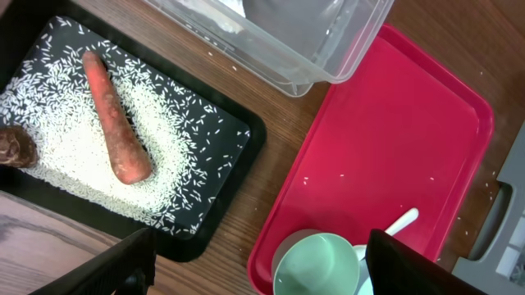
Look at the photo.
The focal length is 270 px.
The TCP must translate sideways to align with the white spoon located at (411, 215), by 23.4 cm right.
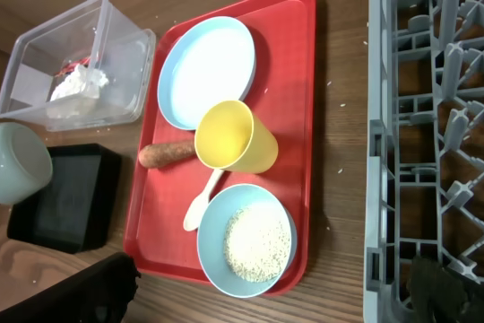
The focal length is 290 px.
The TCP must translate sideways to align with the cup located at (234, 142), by 4.6 cm left.
